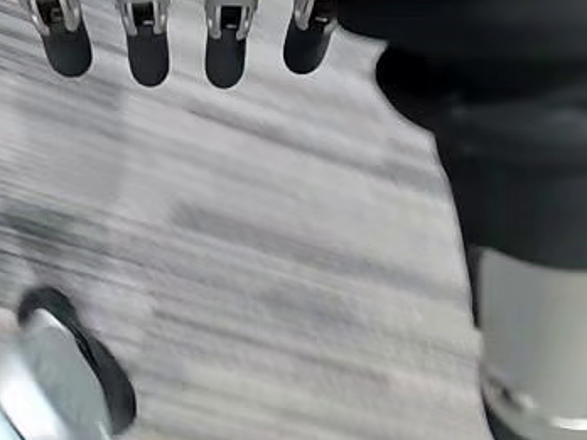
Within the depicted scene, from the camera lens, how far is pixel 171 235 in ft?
1.934

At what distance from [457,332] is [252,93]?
372 mm

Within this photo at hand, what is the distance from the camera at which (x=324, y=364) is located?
2.089ft

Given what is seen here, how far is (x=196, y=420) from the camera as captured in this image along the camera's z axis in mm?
612

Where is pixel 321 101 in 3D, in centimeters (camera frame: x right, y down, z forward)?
(3.1, -13.7, 61.5)

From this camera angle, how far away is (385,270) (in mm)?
643

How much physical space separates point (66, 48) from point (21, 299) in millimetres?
471

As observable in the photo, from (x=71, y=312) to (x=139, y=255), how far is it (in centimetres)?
9.8

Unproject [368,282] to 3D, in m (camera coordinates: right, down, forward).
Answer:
(0.085, 0.072, 0.640)

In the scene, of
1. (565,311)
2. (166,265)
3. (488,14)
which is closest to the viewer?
(488,14)

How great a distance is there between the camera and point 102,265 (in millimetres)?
574

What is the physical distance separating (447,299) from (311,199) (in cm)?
20.1

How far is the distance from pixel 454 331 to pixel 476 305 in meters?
0.603

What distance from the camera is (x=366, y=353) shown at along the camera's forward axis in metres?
0.645

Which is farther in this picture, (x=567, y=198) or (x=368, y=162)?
(x=368, y=162)

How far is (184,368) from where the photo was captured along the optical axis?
60.5cm

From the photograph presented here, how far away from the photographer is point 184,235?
59.3cm

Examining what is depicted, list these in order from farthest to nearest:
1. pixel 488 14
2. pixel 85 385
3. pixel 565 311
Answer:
1. pixel 85 385
2. pixel 565 311
3. pixel 488 14

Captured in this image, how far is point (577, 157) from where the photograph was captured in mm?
63

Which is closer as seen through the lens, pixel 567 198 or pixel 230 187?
pixel 567 198

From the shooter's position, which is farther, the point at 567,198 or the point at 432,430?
the point at 432,430

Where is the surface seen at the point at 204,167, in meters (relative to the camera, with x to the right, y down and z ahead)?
(-0.101, -0.060, 0.592)

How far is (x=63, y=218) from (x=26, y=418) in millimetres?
362
